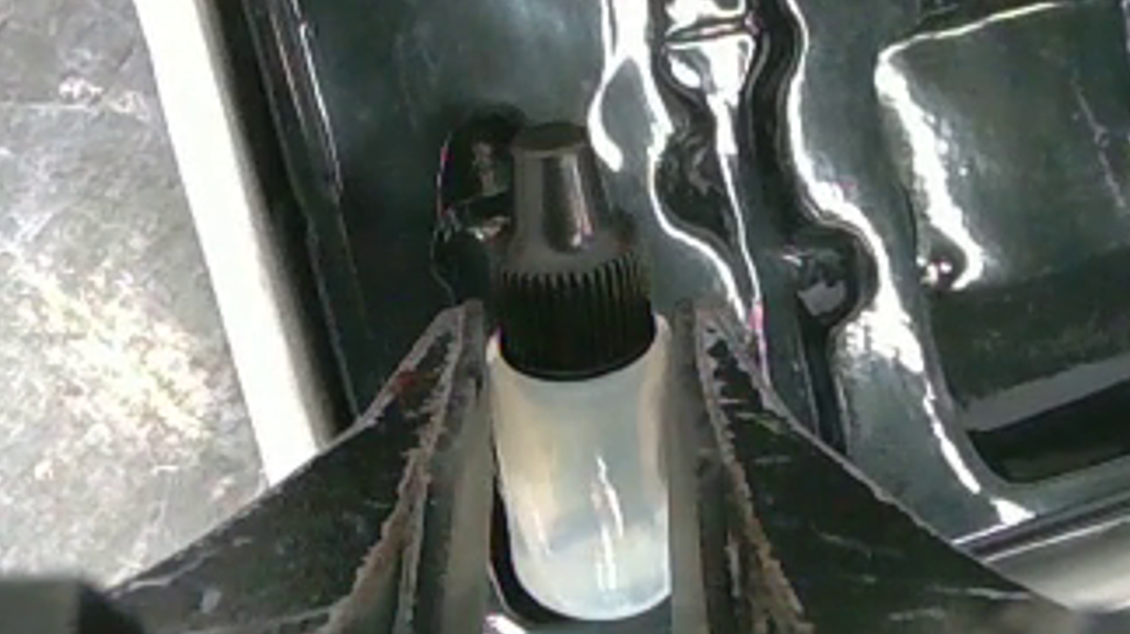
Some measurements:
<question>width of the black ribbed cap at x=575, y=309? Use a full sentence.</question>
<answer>The span of the black ribbed cap at x=575, y=309 from edge to edge is 13 millimetres.</answer>
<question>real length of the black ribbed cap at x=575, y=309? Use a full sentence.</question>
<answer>The object referred to as the black ribbed cap at x=575, y=309 is roughly 26 millimetres long.</answer>
